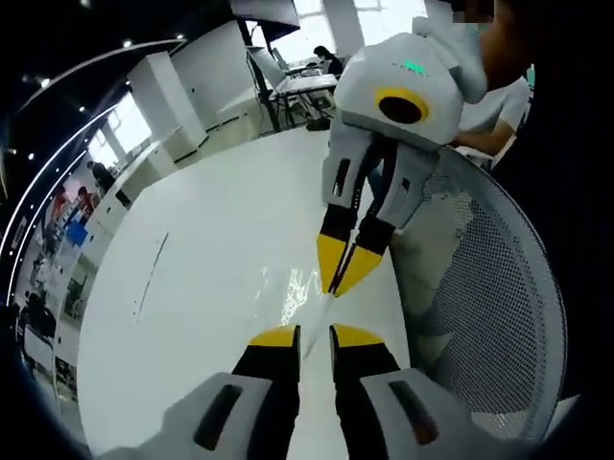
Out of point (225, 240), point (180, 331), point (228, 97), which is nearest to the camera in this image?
point (180, 331)

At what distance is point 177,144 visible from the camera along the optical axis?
9.679 ft

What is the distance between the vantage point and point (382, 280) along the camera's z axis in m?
0.280

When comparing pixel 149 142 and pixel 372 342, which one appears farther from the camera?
pixel 149 142

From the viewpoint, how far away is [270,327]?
275 mm

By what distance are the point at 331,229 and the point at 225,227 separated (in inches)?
14.39

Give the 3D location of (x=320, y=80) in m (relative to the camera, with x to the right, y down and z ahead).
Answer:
(0.039, -0.653, 0.709)

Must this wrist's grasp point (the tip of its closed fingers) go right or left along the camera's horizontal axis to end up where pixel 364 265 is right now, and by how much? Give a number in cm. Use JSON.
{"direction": "right", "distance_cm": 4.1}

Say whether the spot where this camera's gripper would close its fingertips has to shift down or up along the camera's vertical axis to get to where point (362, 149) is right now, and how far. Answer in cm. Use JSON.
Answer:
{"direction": "up", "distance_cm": 10.5}

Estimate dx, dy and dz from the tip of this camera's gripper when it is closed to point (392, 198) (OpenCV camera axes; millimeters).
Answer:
(59, -72, 8)

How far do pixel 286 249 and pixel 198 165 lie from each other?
2.329 feet

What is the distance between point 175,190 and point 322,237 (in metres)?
0.811

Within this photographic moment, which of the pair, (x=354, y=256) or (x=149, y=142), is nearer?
(x=354, y=256)

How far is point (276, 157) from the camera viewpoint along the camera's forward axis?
0.595 metres

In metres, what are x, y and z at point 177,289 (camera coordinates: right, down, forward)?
(-0.298, 0.133, 0.361)

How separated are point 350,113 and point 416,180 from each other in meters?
0.063

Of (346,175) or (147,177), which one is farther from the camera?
(147,177)

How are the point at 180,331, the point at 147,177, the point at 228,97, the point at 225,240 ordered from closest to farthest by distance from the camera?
the point at 180,331 < the point at 225,240 < the point at 147,177 < the point at 228,97

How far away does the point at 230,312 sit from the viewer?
0.304 meters

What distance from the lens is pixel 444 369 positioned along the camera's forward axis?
16.4 cm

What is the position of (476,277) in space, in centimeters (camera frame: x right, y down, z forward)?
(18.3, 5.3, 16.6)

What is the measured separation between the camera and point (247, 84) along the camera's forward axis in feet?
11.000

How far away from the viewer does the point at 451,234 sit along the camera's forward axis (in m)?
0.215

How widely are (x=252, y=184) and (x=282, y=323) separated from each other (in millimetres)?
382

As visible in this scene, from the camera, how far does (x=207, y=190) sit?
1.939 ft

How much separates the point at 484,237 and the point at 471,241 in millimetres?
19

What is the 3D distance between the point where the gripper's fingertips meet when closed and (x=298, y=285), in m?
0.190
